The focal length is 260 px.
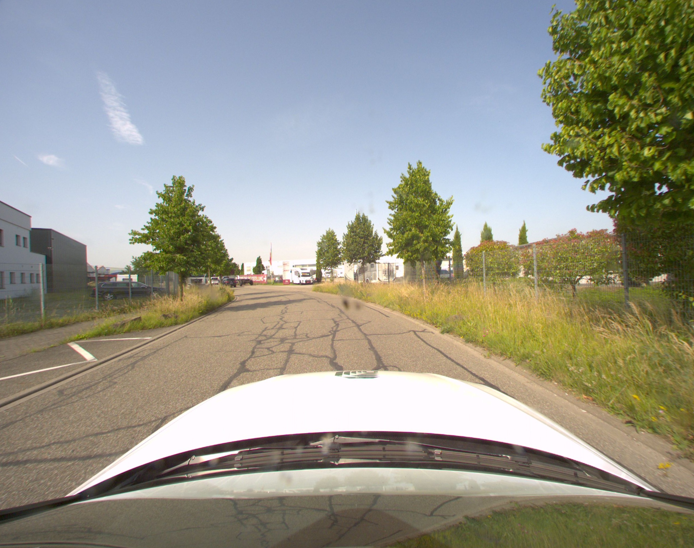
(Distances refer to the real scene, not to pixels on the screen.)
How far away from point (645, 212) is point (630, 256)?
404 cm

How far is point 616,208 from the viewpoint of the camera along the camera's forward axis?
2788 mm

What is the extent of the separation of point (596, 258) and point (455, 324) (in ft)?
16.9

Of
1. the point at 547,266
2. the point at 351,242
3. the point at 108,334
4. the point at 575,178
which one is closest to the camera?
the point at 575,178

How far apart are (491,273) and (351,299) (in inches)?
287

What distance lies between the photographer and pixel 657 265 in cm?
531

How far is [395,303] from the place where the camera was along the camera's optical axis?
1044 centimetres

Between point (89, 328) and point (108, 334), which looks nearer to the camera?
point (108, 334)

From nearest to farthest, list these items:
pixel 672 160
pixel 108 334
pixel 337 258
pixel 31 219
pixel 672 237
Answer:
pixel 672 160 < pixel 672 237 < pixel 108 334 < pixel 337 258 < pixel 31 219

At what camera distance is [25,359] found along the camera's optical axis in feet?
17.6

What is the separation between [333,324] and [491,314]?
4030 millimetres

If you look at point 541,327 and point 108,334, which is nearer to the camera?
point 541,327

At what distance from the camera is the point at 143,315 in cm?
889

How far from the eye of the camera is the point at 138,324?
8.24m

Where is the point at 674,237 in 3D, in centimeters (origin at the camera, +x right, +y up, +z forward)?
(649, 71, 505)

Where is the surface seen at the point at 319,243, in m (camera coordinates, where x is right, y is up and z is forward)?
(-2.57, 2.80, 24.76)

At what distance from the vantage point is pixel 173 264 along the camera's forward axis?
10794 millimetres

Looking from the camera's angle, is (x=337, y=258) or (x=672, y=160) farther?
(x=337, y=258)

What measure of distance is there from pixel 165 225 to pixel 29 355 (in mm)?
6384

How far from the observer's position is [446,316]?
6609 mm

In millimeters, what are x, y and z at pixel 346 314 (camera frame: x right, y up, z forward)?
(-18, -1408, 9222)

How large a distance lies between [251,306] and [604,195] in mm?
13208

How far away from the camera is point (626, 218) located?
3.15m
